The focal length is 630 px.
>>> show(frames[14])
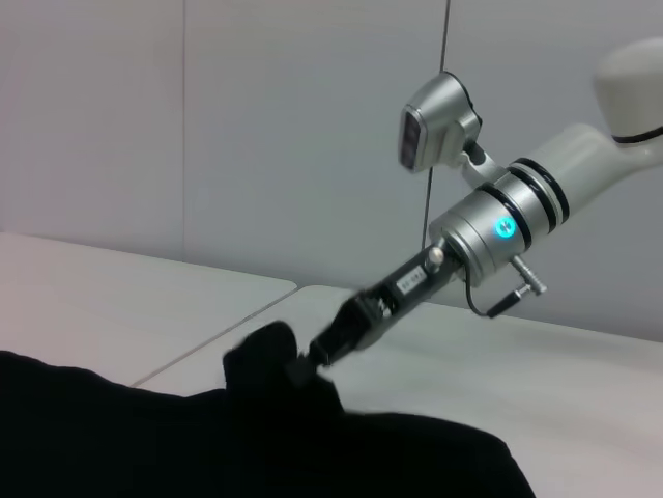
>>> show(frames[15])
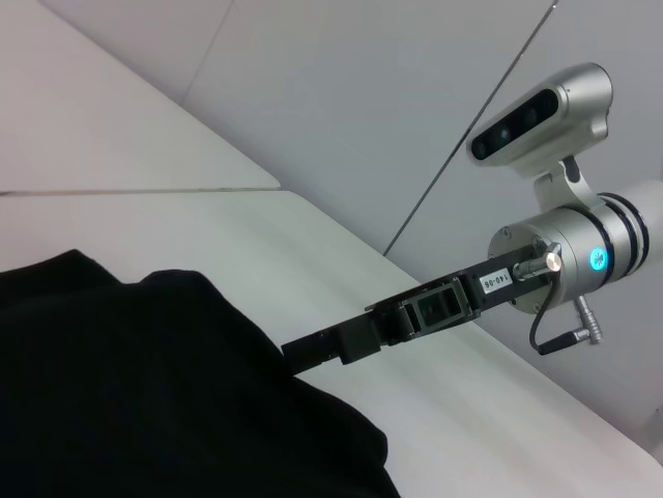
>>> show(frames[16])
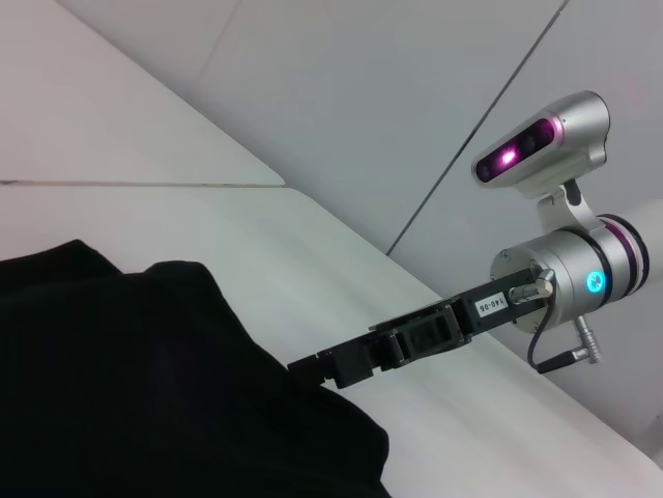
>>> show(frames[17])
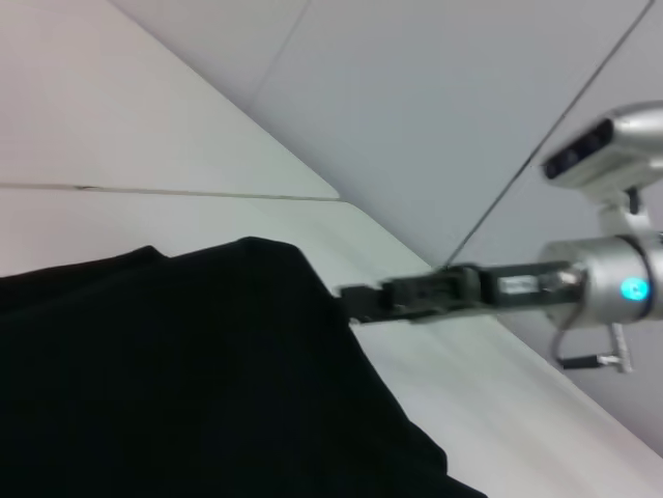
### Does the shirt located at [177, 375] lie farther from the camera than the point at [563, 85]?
No.

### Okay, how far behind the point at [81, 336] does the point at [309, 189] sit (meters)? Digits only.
0.489

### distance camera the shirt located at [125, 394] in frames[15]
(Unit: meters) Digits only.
0.309

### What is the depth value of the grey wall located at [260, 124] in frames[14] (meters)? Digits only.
0.903

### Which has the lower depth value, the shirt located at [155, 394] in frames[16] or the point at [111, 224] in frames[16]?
shirt located at [155, 394] in frames[16]

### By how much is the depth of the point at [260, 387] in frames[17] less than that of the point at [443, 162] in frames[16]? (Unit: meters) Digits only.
0.472

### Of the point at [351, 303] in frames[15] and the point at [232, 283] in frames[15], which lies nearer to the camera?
point at [232, 283] in frames[15]

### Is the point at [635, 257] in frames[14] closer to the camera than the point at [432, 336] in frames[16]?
No.

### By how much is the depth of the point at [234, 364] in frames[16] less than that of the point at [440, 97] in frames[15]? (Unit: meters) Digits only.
0.426

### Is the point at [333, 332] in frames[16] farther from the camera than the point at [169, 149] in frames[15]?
No.

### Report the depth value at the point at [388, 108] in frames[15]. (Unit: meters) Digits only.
0.834

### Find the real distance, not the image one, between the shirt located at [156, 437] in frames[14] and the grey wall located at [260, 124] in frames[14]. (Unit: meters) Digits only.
0.543

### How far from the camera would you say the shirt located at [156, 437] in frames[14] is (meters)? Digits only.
0.463

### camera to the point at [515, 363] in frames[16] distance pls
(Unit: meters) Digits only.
0.759

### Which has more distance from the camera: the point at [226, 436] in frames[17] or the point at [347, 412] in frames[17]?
point at [347, 412] in frames[17]

